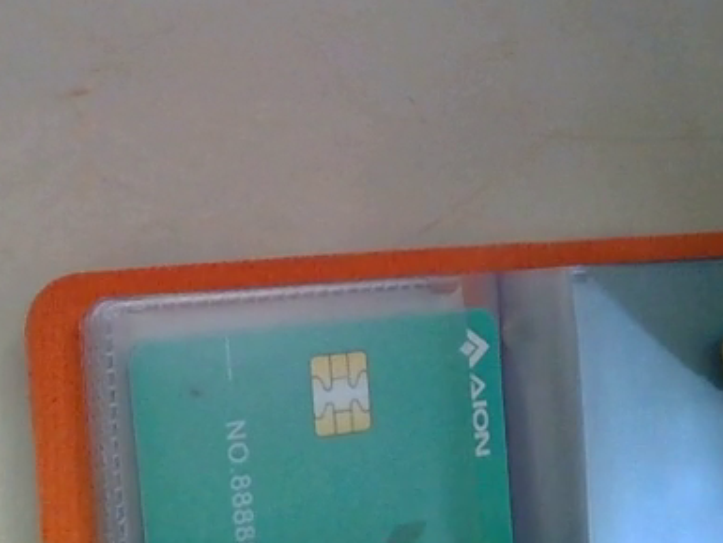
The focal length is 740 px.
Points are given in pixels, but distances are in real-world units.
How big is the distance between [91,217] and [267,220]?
0.026 metres

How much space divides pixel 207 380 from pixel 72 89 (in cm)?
4.7

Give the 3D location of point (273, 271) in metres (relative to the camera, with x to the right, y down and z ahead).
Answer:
(-0.013, 0.000, 0.110)

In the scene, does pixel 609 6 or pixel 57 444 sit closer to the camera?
pixel 57 444

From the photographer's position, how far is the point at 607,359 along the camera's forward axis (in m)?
0.121

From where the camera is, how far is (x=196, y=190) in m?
0.110

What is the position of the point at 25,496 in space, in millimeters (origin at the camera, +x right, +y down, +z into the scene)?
(-48, 32, 99)

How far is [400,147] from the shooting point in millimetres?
122

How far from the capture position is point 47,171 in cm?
10.3

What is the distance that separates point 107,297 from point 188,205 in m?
0.019

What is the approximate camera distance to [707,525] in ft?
0.416

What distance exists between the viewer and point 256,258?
0.368 ft

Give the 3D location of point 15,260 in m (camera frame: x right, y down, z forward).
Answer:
(-0.049, -0.002, 0.100)

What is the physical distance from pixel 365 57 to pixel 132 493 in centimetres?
7.5

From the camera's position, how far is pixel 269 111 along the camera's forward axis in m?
0.114

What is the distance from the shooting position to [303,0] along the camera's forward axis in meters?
0.117

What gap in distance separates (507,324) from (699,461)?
0.041m

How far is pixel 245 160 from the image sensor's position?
113 mm

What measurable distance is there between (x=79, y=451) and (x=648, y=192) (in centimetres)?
10.5

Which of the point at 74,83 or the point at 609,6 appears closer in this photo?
the point at 74,83
